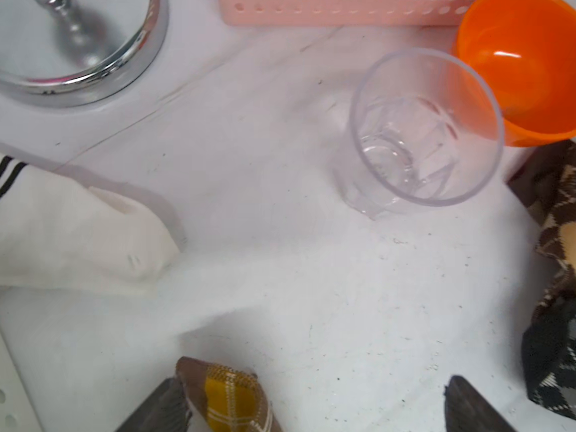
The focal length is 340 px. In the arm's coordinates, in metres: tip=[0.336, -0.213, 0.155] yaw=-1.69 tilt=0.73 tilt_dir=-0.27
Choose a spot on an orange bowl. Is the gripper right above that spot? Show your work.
Orange bowl: at (528, 42)
Going straight down, the gripper lands at: (274, 333)
Offset right in the picture ≈ 0.190 m
Offset up in the picture ≈ 0.199 m
Picture right, in the arm's axes = (cos(yaw), sin(yaw)) = (cos(-1.69), sin(-1.69)) = (-0.119, -0.993)
Picture up, in the arm's axes = (-sin(yaw), cos(yaw)) = (0.993, -0.119)
Move = offset right × picture right + offset up × picture up = 0.190 × (-0.119, -0.993) + 0.199 × (0.993, -0.119) = (0.175, -0.212) m
New position = tip + move = (0.336, -0.213) + (0.175, -0.212) = (0.511, -0.425) m
Length of the move = √(0.175² + (-0.212)²) = 0.275 m
Lined up (within 0.02 m)? 0.275 ≥ 0.02, so no
